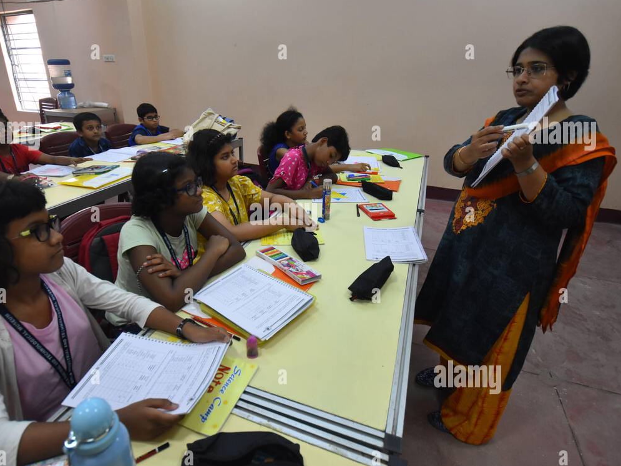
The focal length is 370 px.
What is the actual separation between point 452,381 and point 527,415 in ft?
1.53

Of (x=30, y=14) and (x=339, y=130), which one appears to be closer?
(x=339, y=130)

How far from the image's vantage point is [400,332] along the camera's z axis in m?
1.14

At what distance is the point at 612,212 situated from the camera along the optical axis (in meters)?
4.12

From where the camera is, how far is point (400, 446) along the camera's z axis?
763 millimetres

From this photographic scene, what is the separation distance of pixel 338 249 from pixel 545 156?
0.81 m

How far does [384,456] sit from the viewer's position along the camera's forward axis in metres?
0.76

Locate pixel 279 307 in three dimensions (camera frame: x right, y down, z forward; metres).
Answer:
(-0.10, 0.24, 1.17)

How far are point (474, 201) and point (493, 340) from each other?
53 centimetres

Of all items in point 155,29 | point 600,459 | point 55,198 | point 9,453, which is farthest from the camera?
point 155,29

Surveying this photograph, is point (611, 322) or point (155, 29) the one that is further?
point (155, 29)

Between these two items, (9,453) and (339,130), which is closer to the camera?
(9,453)

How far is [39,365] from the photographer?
0.90 m

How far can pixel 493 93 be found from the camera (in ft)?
13.3

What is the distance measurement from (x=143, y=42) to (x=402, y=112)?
368 cm

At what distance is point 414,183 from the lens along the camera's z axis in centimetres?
271

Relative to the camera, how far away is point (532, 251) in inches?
51.8

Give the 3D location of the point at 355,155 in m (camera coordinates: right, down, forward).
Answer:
(0.40, -0.72, 3.52)

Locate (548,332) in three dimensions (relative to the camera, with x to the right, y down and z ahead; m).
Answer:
(1.50, 0.64, 2.46)

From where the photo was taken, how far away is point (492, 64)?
3.98 metres

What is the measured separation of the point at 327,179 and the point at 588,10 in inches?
130

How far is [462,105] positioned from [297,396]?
4.08 meters

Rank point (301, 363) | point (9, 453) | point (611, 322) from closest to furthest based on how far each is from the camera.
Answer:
point (9, 453) → point (301, 363) → point (611, 322)
